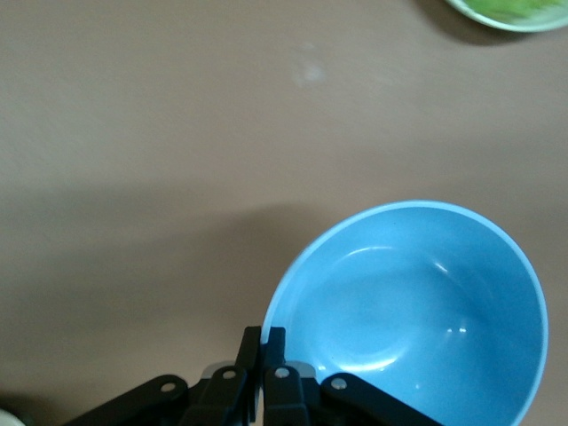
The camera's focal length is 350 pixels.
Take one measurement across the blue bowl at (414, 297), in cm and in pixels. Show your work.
Actual size ≈ 11.6 cm
Opposite edges: (295, 261), (546, 348)
Apparent size = √((546 − 295)² + (348 − 261)²) = 266 px
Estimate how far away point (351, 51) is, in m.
0.27
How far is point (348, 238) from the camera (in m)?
0.17
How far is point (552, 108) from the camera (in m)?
0.30
